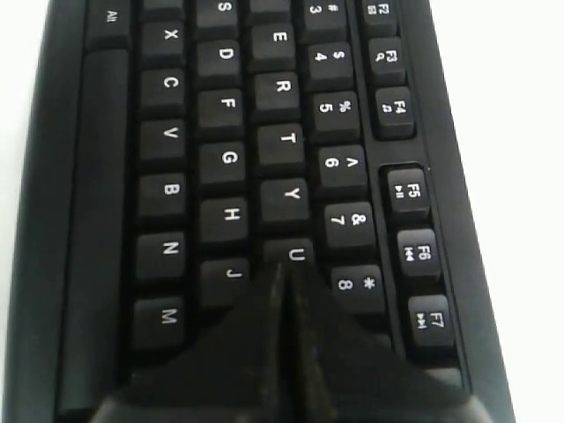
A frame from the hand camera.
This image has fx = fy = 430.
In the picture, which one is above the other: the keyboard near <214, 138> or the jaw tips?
the keyboard near <214, 138>
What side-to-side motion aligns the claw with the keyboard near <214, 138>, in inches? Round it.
1in left
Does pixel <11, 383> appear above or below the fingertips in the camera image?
below
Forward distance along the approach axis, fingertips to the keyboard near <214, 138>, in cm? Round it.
4cm
